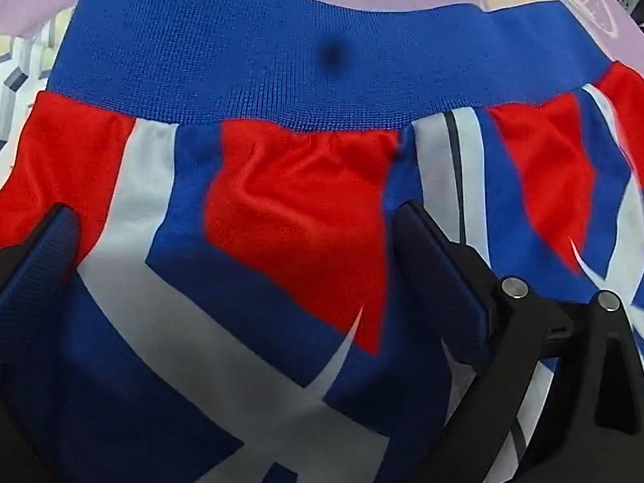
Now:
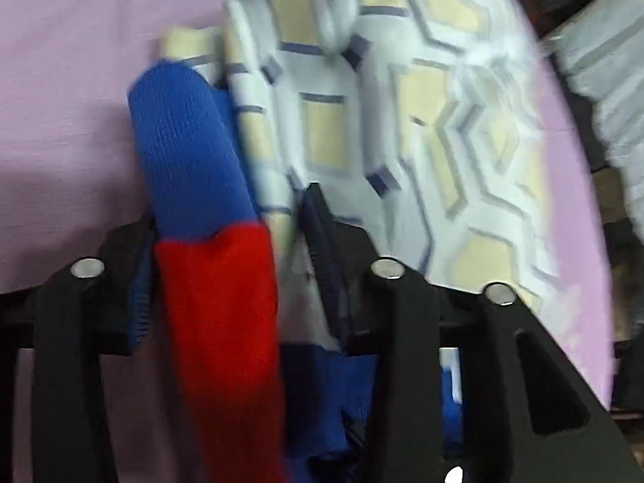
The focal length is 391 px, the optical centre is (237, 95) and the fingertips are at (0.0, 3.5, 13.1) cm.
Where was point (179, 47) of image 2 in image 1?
out of view
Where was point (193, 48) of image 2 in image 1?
[1, 49]
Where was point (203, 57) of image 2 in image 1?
[5, 55]
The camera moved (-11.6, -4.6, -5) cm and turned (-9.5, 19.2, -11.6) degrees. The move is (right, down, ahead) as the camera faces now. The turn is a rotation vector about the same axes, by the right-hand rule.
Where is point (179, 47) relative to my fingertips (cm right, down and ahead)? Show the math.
In image 1: out of view, so can't triangulate
Estimated depth ≈ 14.6 cm
Right of the camera = (x - centre x) · depth / focal length = (179 - 237) · 14.6 / 391 = -2.2 cm
Down from the camera = (y - centre y) · depth / focal length = (47 - 95) · 14.6 / 391 = -1.8 cm
Offset = (right, down, depth) - fingertips = (-2.2, -1.8, 14.6) - (0.0, 3.5, 13.1) = (-2.2, -5.3, 1.5) cm
Between the fingers? no
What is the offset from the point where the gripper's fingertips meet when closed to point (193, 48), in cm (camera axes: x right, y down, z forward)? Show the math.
In image 1: (1, 49)
Lens distortion: too large to triangulate
Estimated depth ≈ 14.5 cm
Right of the camera = (x - centre x) · depth / focal length = (193 - 237) · 14.5 / 391 = -1.6 cm
Down from the camera = (y - centre y) · depth / focal length = (48 - 95) · 14.5 / 391 = -1.7 cm
Offset = (right, down, depth) - fingertips = (-1.6, -1.7, 14.5) - (0.0, 3.5, 13.1) = (-1.6, -5.2, 1.4) cm
Between the fingers? no
